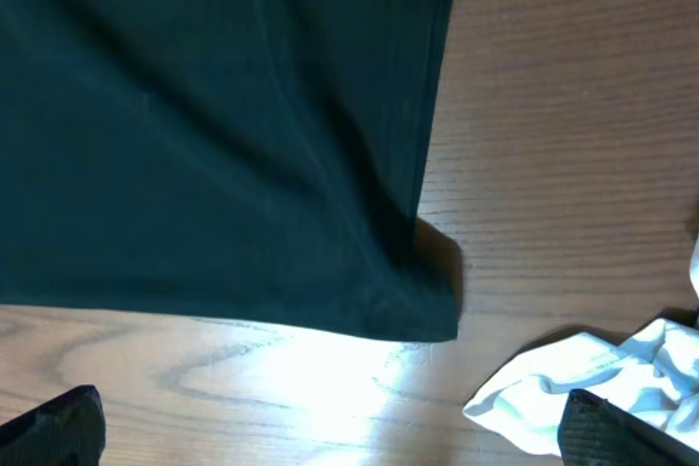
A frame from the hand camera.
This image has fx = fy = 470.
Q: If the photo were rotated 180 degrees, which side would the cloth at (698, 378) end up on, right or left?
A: left
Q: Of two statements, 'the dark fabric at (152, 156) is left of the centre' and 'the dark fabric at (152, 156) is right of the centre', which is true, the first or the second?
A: the first
